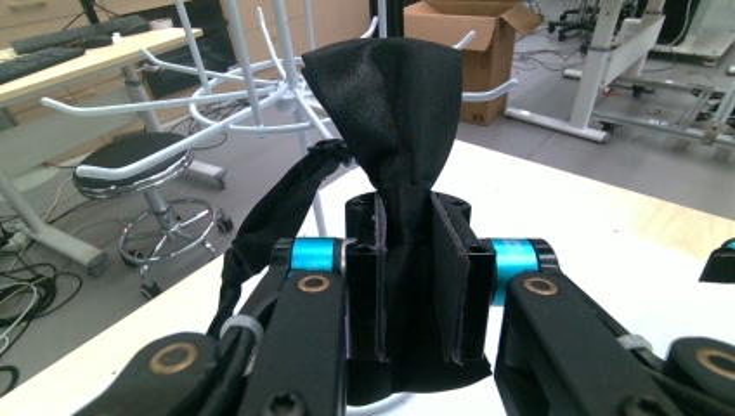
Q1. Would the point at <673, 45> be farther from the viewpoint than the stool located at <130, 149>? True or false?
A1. true

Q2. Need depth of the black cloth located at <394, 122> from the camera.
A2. ~10.0 cm

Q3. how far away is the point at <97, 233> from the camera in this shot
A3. ~147.6 cm

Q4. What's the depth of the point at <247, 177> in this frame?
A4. ~175.2 cm

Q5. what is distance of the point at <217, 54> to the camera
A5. ~241.2 cm

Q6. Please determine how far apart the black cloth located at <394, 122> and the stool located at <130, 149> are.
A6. ~123.4 cm

